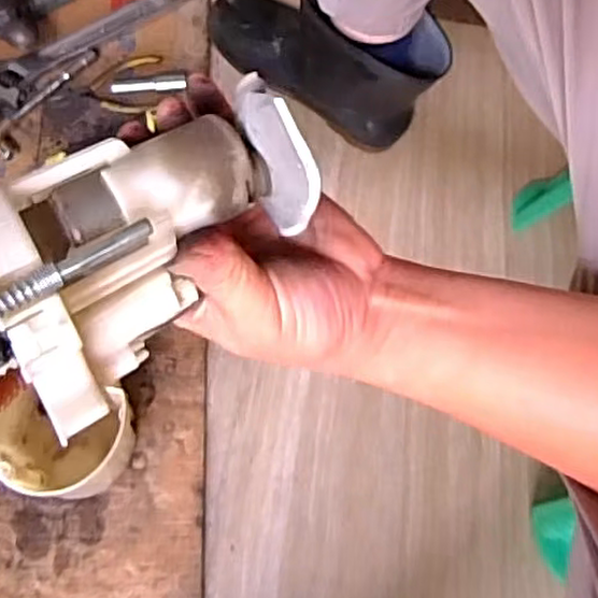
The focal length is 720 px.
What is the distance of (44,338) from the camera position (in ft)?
0.726

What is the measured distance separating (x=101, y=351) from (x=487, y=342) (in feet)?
0.512

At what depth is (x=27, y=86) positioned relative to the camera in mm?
702

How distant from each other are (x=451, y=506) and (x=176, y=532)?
8.91 inches

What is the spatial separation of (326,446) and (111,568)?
0.198m

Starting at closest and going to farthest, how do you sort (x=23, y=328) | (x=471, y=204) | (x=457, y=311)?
(x=23, y=328), (x=457, y=311), (x=471, y=204)

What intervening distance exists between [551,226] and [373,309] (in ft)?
1.331

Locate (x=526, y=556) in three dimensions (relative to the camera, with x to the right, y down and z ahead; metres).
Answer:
(0.177, 0.195, 0.649)

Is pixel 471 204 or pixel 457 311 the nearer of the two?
pixel 457 311

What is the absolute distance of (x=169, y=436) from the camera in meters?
0.648

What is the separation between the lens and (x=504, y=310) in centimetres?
31.7

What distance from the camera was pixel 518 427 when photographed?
0.312 m

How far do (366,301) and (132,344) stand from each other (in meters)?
0.098

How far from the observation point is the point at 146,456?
0.645 meters

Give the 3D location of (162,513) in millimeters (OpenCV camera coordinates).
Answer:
(-114, 167, 628)

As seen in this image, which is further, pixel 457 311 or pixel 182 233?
pixel 457 311

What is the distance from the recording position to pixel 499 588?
65.1 cm

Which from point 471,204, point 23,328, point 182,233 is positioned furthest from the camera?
point 471,204

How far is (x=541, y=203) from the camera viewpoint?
69.2cm

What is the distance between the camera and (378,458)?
661mm

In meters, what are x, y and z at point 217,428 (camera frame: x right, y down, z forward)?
(-0.074, 0.106, 0.658)

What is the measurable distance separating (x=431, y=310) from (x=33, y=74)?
563mm
